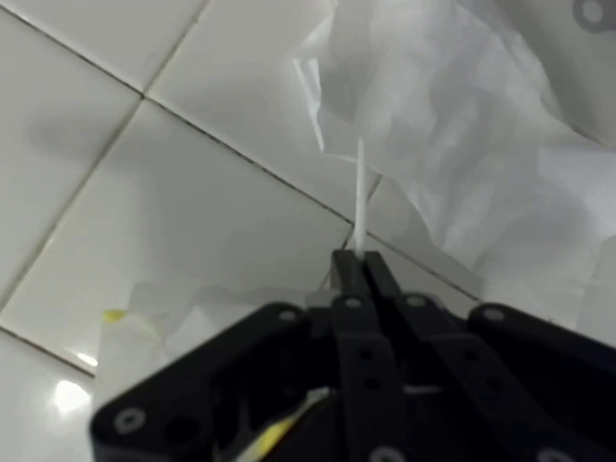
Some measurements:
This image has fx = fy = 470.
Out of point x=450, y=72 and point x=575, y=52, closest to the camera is point x=450, y=72.
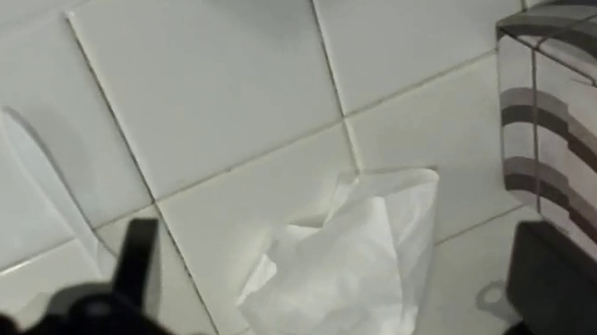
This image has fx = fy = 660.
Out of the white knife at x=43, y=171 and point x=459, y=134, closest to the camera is the white knife at x=43, y=171.
